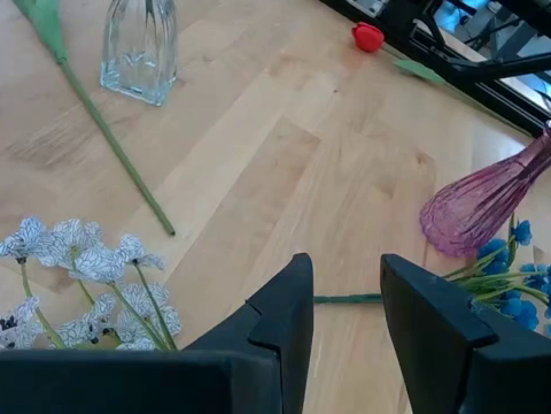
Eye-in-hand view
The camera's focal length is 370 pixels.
Q: What's the camera depth reading for pixel <520, 171> (metres)?
A: 0.290
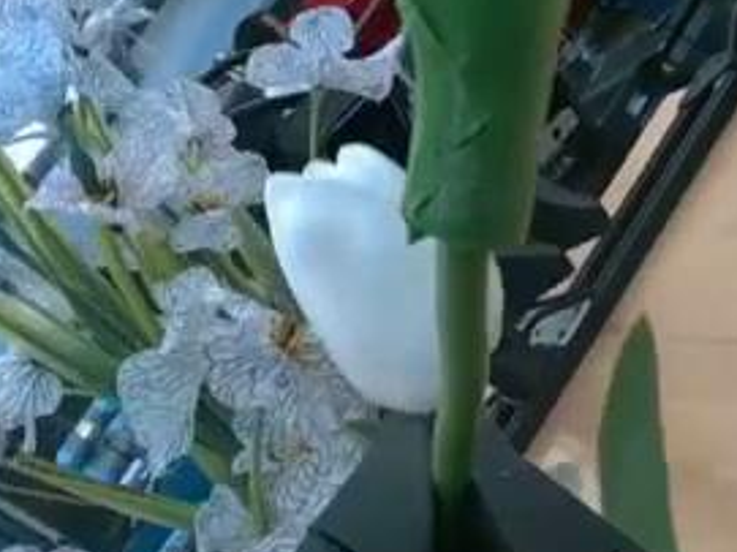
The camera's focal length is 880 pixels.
Q: What's the camera depth reading for pixel <594, 210> (metres)?
A: 0.336
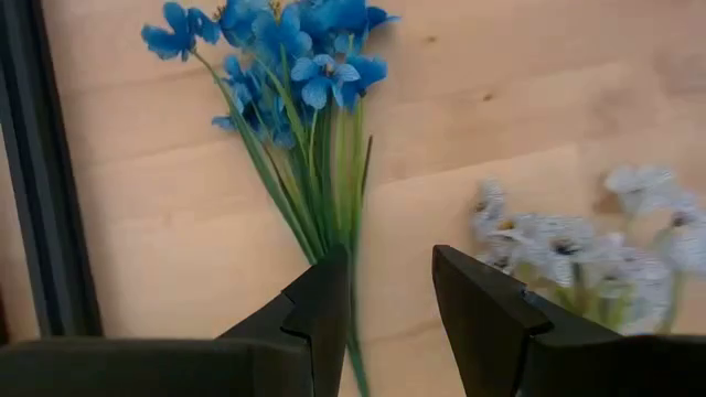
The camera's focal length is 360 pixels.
Q: What's the camera depth reading for pixel <99, 269> (metres)?
A: 0.224
